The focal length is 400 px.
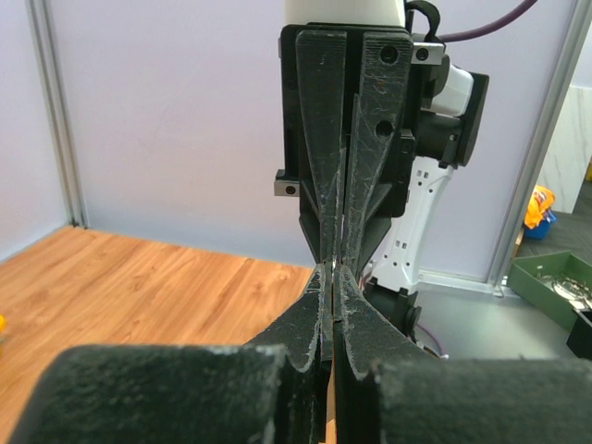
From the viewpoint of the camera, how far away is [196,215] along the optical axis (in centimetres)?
99.2

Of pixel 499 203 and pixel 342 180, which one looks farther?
pixel 499 203

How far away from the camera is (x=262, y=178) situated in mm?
912

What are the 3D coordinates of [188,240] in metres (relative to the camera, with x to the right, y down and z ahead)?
(-0.265, 0.045, 1.025)

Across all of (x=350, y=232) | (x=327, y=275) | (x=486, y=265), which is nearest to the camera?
(x=327, y=275)

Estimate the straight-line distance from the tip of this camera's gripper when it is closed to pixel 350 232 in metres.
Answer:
0.026

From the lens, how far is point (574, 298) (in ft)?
2.709

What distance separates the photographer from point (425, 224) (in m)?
0.551

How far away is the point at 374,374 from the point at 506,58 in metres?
0.824

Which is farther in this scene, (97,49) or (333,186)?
(97,49)

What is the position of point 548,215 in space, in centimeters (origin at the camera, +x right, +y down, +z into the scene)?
(209.9, -5.9, 312.8)

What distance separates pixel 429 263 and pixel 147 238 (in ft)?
2.300

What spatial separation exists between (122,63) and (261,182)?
1.240 ft

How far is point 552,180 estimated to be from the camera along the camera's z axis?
3.550 meters

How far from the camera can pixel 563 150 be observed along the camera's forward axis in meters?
3.427

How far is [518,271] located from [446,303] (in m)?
0.187

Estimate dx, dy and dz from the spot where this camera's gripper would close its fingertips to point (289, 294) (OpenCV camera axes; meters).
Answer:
(-0.026, 0.126, 0.656)

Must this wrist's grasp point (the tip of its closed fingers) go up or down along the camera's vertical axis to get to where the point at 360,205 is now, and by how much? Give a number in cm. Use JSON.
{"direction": "up", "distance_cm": 2.6}

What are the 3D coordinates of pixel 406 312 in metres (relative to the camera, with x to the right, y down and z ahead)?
(0.160, 0.130, 0.563)

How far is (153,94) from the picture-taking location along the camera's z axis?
2.919ft

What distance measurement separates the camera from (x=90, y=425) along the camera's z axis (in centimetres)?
3.2

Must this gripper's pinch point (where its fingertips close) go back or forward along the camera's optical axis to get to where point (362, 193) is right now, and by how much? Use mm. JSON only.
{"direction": "forward", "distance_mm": 24}

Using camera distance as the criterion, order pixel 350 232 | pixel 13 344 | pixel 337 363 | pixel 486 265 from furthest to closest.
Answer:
pixel 486 265 > pixel 13 344 > pixel 350 232 > pixel 337 363

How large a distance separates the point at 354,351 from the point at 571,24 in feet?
2.700

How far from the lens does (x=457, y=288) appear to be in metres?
0.858

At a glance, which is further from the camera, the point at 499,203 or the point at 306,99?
the point at 499,203

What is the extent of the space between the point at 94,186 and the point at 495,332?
0.963 meters
